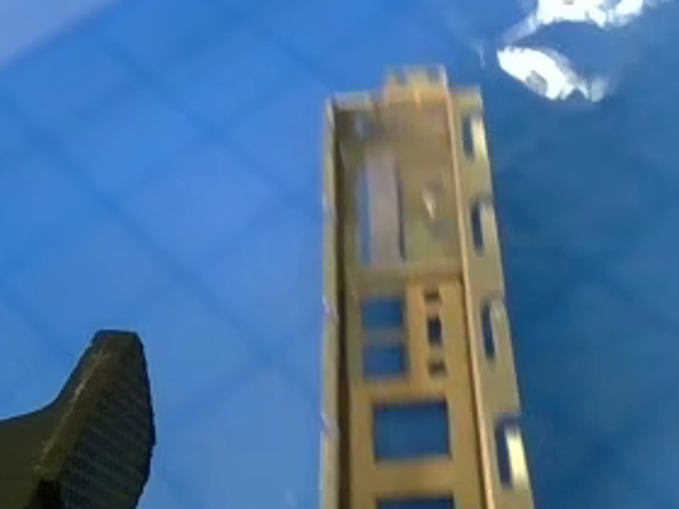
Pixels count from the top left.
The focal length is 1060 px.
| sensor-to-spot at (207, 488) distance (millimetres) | 207 |
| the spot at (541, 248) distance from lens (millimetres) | 234 |
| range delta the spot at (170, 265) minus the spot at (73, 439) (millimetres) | 117 |
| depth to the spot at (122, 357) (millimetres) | 150 |
